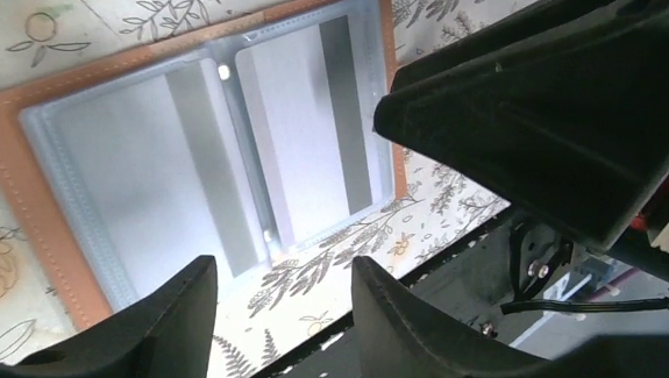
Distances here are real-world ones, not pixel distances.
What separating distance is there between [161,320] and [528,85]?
0.387ft

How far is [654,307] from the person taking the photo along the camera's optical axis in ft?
1.135

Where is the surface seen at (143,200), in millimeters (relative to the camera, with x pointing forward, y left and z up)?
(178, 70, -4)

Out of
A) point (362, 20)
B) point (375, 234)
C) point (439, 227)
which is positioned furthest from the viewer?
point (439, 227)

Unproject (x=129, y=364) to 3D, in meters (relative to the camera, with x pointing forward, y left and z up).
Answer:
(0.066, 0.028, -0.024)

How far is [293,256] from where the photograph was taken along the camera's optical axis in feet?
0.761

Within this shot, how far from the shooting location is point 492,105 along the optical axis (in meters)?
0.155

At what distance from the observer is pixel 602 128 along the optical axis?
145mm

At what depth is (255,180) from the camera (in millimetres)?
204

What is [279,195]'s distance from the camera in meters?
0.215

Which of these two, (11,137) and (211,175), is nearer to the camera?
(11,137)

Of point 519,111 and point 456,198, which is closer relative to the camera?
point 519,111

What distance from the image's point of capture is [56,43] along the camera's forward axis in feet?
0.473

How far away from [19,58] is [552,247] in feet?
1.111

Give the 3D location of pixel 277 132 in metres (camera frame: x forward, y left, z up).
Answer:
(0.203, 0.024, 0.023)

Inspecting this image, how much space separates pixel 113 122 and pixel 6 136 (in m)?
0.032

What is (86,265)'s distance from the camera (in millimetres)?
173

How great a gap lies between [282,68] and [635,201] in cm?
12.5

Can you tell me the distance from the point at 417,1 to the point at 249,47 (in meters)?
0.084

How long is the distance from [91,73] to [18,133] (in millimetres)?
29

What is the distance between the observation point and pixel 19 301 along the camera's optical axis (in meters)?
0.163

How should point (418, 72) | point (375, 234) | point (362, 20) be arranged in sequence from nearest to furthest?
point (418, 72)
point (362, 20)
point (375, 234)

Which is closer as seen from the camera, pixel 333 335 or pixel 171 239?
pixel 171 239
